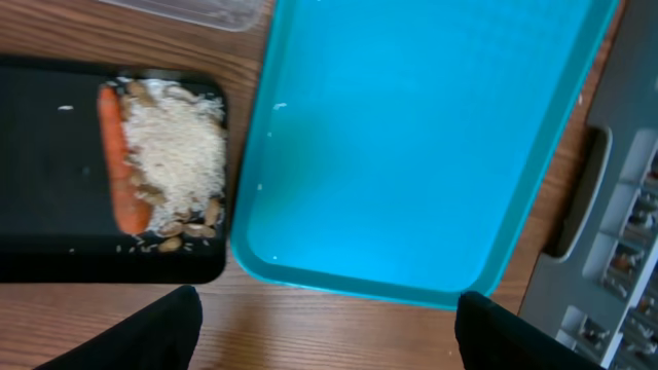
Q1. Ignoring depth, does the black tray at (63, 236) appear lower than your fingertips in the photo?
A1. no

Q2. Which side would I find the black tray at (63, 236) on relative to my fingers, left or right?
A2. left

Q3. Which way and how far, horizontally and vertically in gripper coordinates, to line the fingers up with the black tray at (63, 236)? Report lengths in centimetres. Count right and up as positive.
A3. [-25.2, -10.9]

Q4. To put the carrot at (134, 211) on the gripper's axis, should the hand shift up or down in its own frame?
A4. down

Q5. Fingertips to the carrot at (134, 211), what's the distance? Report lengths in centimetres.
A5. 25.6

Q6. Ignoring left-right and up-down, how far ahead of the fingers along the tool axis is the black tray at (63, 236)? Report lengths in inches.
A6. 7.4

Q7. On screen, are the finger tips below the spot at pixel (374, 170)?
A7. yes

